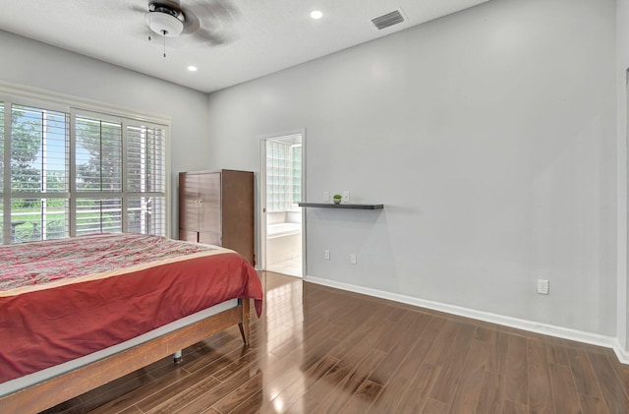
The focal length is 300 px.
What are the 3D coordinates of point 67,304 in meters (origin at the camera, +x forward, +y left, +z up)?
(1.46, 1.21, -0.47)

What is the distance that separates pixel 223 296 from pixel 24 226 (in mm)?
2891

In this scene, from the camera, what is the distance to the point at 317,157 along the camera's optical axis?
399 centimetres

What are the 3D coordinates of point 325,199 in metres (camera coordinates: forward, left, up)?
(3.91, -0.15, 0.10)

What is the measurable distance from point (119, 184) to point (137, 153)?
20.3 inches

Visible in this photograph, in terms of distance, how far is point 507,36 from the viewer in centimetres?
271

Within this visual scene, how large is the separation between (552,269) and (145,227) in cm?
495

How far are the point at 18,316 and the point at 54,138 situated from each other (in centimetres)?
314

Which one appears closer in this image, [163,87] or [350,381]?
[350,381]

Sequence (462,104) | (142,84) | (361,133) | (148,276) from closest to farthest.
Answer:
(148,276), (462,104), (361,133), (142,84)

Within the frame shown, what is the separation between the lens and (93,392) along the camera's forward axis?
1.80 m

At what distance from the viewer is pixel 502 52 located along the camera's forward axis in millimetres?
2740

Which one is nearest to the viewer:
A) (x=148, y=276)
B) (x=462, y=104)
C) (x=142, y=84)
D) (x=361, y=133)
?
(x=148, y=276)

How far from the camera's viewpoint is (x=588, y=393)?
5.95 ft

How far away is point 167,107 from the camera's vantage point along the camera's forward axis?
15.4 ft

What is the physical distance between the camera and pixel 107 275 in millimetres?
1679

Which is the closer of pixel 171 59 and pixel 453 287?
pixel 453 287

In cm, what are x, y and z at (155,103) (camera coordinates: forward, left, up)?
(455, 241, 157)

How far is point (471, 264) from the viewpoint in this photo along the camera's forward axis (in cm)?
292

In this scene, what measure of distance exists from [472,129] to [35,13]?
438 centimetres

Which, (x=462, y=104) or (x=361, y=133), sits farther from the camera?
(x=361, y=133)

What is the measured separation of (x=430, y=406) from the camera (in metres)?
1.70

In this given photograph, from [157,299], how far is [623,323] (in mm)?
3237
